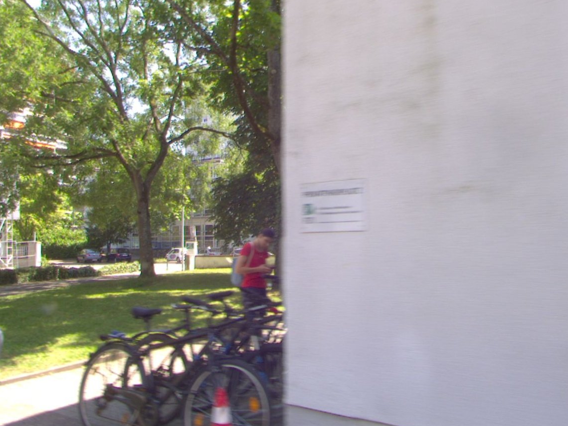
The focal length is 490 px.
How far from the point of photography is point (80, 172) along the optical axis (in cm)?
2066

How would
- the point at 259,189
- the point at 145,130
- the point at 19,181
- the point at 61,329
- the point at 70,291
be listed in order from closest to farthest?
1. the point at 61,329
2. the point at 70,291
3. the point at 19,181
4. the point at 259,189
5. the point at 145,130

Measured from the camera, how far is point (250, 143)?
20940mm

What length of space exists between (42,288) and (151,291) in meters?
4.75

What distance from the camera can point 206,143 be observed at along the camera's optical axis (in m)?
25.3

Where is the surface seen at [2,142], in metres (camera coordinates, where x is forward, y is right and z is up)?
(15.74, -8.87, 2.12)

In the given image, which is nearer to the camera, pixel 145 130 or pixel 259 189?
pixel 259 189

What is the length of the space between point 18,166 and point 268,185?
30.2 feet

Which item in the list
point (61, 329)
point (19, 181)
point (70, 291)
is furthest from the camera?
point (19, 181)

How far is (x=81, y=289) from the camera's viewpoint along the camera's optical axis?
15828 millimetres

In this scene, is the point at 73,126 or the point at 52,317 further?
the point at 73,126

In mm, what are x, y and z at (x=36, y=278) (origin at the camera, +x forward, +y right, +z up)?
(20988, -10539, -2676)

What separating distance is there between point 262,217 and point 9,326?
11686 mm

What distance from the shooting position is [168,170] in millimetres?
24694

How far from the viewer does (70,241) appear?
2325 inches

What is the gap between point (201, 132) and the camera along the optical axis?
846 inches

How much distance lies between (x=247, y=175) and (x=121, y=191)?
559cm

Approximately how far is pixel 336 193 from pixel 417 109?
0.62 m

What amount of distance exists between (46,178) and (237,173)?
30.6 feet

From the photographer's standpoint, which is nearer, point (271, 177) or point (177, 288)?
point (177, 288)

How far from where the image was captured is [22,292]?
50.6 feet

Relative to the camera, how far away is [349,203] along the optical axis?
2793 millimetres

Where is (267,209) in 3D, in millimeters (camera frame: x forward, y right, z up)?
(18349, -615, 117)
